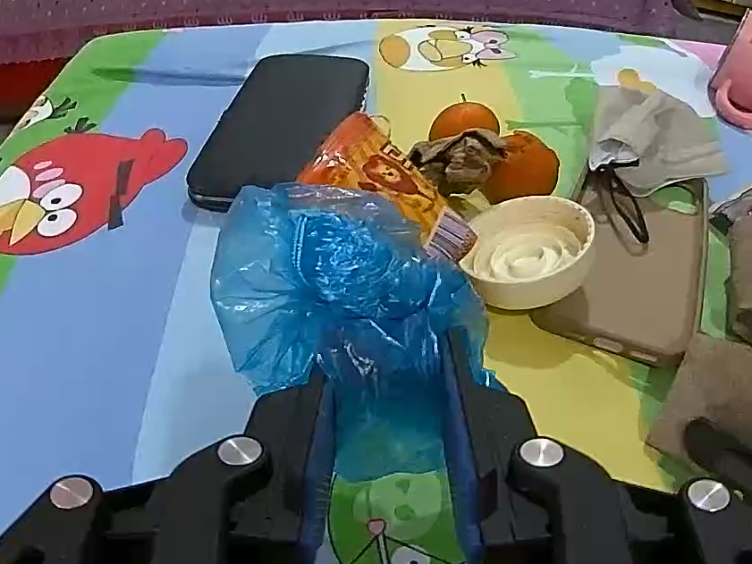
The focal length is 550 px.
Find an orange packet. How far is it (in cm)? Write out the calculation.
Pixel: (355, 155)
Edge pixels: (323, 142), (466, 222)
Span in the image = √((466 - 323)² + (222 - 142)²) = 164 px
True span ≈ 6.0 cm
Distance = focal length · true span / span in the image = 550 · 6.0 / 164 = 20.1 cm
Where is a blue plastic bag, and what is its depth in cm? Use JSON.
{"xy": [321, 275], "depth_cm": 12.2}
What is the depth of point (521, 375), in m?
0.202
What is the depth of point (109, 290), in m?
0.228
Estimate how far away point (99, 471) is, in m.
0.161
